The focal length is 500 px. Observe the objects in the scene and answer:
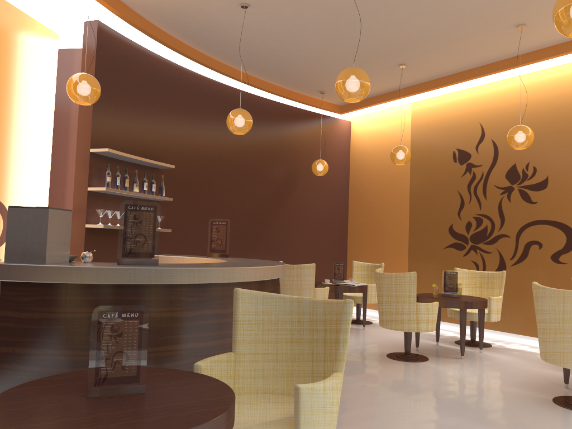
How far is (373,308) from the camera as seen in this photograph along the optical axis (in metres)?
9.25

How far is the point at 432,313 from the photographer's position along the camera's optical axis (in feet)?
18.1

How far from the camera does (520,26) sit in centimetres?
594

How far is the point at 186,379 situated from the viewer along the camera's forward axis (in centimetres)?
212

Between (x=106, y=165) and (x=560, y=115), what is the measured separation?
6.03 meters

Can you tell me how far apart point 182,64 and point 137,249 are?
4.88m

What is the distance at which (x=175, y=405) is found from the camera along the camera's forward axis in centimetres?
177

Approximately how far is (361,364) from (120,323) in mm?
3952

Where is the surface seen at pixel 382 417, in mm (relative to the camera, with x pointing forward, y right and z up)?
(3710, 722, -1521)

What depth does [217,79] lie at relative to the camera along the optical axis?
7.97 meters

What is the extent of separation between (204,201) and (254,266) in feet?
13.9

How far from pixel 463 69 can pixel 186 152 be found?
14.3ft

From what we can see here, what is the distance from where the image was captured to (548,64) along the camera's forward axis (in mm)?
6850

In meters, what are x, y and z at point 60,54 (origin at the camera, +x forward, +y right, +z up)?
(6.72, -3.06, 2.17)

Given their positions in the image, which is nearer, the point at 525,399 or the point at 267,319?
the point at 267,319

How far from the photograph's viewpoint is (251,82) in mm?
8106

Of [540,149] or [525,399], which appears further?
[540,149]

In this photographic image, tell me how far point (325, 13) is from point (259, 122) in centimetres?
296

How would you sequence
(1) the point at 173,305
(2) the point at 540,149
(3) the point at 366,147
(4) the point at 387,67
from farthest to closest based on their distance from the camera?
(3) the point at 366,147
(4) the point at 387,67
(2) the point at 540,149
(1) the point at 173,305

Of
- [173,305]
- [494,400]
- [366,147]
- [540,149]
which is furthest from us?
[366,147]

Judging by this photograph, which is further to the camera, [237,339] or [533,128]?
[533,128]

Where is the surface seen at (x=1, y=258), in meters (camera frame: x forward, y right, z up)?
(5.41, -3.11, -0.48)

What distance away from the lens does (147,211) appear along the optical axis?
3231mm
